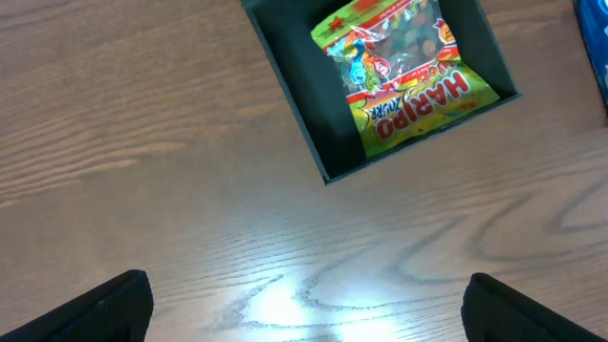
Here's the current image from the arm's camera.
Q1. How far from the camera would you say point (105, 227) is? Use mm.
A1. 409

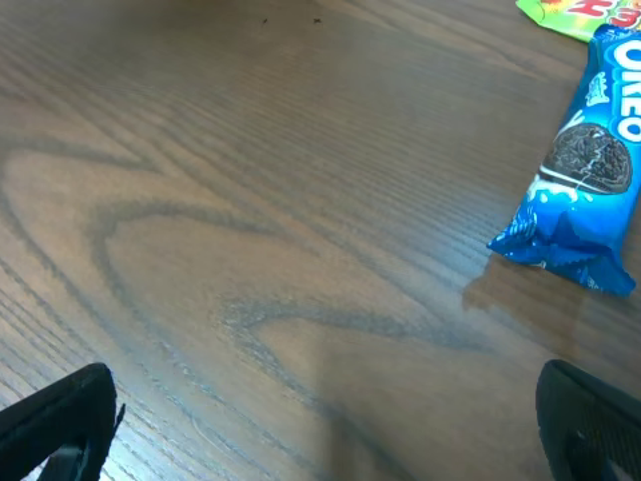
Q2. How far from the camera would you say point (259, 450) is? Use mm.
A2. 172

